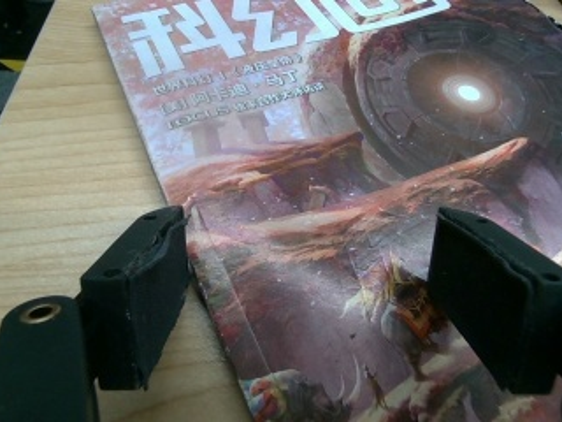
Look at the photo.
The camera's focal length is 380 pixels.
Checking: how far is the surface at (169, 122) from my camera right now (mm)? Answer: 127
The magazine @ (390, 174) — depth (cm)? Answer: 11.8
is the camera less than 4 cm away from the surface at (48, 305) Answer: no
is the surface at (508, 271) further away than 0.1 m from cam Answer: no
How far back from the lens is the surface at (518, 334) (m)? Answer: 0.067
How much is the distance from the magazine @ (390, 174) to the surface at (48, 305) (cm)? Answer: 9.5
